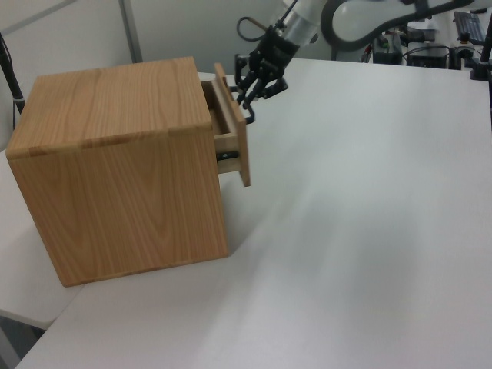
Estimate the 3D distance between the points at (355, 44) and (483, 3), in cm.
22.5
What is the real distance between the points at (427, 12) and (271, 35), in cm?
28.9
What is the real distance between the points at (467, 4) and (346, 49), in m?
0.207
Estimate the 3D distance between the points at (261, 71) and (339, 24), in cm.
22.1
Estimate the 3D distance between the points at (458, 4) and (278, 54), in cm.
32.8
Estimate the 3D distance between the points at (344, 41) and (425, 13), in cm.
13.7
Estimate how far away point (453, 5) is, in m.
0.767
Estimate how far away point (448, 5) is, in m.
0.768
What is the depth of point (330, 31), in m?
0.804
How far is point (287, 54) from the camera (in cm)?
93.1
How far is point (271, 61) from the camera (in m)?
0.937
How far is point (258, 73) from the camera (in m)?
0.969
